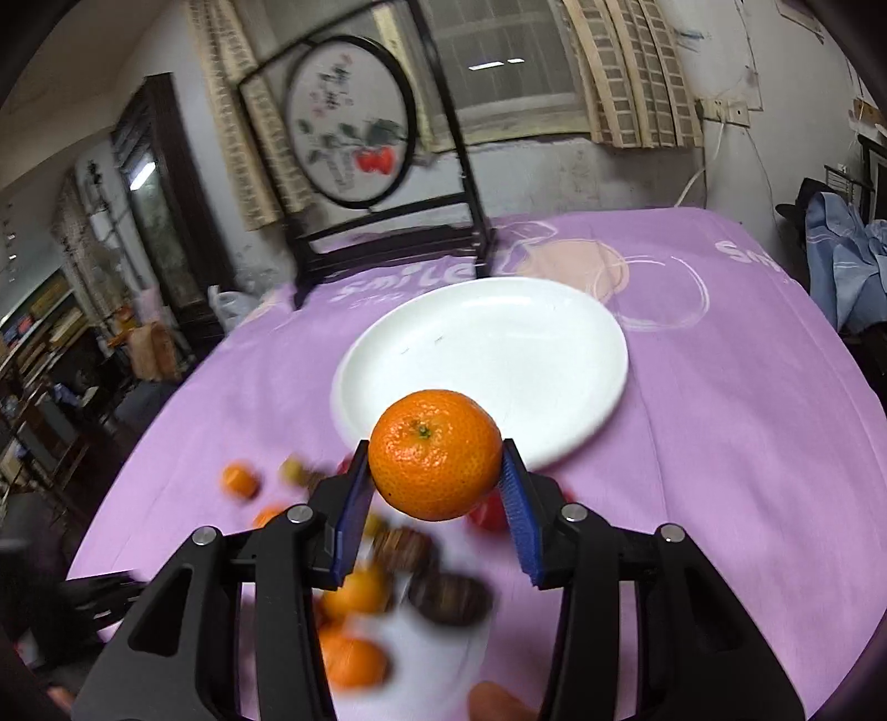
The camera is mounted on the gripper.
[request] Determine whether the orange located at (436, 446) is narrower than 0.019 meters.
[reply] No
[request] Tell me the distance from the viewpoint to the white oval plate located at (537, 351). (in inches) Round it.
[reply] 12
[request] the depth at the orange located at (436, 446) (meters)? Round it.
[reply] 0.10
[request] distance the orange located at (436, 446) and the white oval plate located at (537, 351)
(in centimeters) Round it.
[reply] 23
